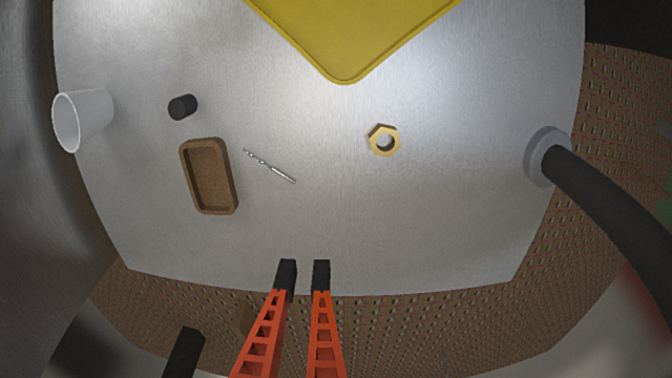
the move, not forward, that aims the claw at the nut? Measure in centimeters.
right: 7.5 cm, up: 2.5 cm
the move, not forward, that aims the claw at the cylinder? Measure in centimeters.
left: 15.2 cm, up: 8.4 cm
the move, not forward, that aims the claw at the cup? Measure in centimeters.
left: 30.2 cm, up: 10.2 cm
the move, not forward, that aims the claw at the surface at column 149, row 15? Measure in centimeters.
left: 21.4 cm, up: 21.2 cm
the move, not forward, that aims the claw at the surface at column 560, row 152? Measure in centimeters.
right: 30.3 cm, up: 4.5 cm
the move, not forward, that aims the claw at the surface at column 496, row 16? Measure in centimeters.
right: 19.8 cm, up: 19.4 cm
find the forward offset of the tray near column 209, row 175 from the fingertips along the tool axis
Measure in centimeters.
approx. 17.4 cm
